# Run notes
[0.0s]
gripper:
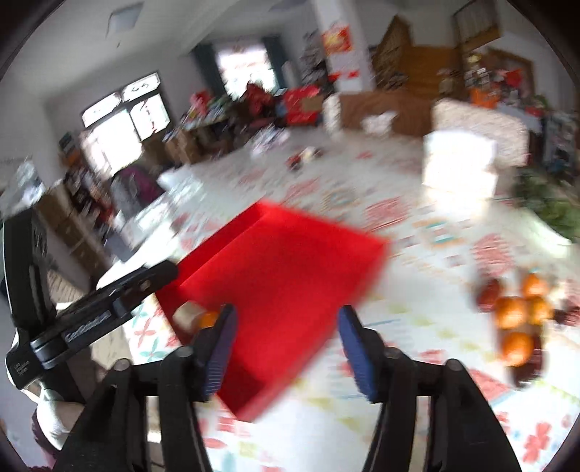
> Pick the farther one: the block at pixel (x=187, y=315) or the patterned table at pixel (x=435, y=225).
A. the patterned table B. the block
A.
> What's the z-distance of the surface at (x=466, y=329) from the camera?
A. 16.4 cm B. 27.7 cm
A.
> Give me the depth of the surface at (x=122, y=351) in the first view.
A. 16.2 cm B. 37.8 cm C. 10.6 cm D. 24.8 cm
D.
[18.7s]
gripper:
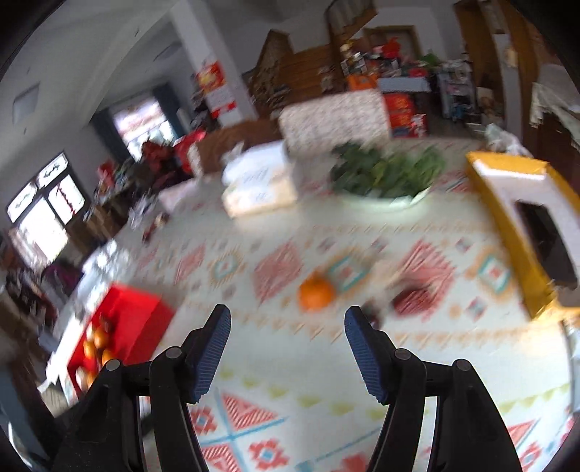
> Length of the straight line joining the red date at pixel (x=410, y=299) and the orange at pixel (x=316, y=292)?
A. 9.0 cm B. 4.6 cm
A.
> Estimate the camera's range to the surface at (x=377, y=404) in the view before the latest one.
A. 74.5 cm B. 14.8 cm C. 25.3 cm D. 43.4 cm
B.
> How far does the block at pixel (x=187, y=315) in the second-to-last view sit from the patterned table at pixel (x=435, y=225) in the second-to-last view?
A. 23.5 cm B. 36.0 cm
B.
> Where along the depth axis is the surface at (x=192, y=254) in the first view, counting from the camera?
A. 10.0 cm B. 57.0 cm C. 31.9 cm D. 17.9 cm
C.
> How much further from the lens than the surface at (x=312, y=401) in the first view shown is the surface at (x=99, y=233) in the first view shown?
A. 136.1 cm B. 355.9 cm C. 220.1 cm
C.
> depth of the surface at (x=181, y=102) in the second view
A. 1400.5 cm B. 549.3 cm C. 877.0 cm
B.
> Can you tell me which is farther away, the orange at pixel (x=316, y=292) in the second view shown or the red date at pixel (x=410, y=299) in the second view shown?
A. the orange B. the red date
A.
